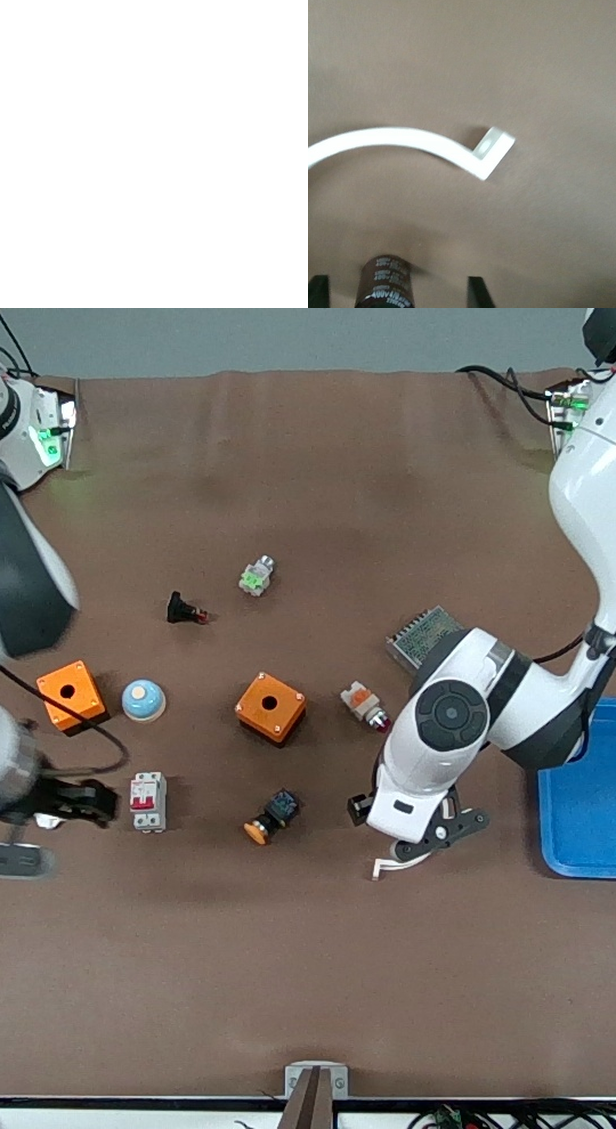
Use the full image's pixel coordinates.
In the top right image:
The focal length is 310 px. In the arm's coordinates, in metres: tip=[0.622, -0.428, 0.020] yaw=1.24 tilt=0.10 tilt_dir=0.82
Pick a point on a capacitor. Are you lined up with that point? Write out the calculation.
Capacitor: pixel (385, 301)
Going straight down, the gripper lands at: (397, 300)
Error right in the picture ≈ -0.005 m
Error up in the picture ≈ 0.013 m
Picture right, in the arm's axes = (cos(yaw), sin(yaw)) = (cos(1.24), sin(1.24)) = (0.325, 0.946)
Picture up, in the arm's axes = (-sin(yaw), cos(yaw)) = (-0.946, 0.325)
Move = error right × picture right + error up × picture up = -0.005 × (0.325, 0.946) + 0.013 × (-0.946, 0.325) = (-0.014, -0.001) m
Target = tip + move = (0.622, -0.428) + (-0.014, -0.001) = (0.608, -0.429) m
Length of the move = √((-0.014)² + (-0.001)²) = 0.014 m
Lined up (within 0.02 m)? 0.014 < 0.02, so yes
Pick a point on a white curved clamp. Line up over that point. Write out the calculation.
White curved clamp: pixel (308, 159)
Going straight down, the gripper lands at: (397, 300)
Error right in the picture ≈ -0.040 m
Error up in the picture ≈ 0.075 m
Picture right, in the arm's axes = (cos(yaw), sin(yaw)) = (cos(1.24), sin(1.24)) = (0.325, 0.946)
Picture up, in the arm's axes = (-sin(yaw), cos(yaw)) = (-0.946, 0.325)
Move = error right × picture right + error up × picture up = -0.040 × (0.325, 0.946) + 0.075 × (-0.946, 0.325) = (-0.084, -0.013) m
Target = tip + move = (0.622, -0.428) + (-0.084, -0.013) = (0.538, -0.441) m
Length of the move = √((-0.084)² + (-0.013)²) = 0.085 m
Lined up to begin with (within 0.02 m)? 0.085 ≥ 0.02, so no
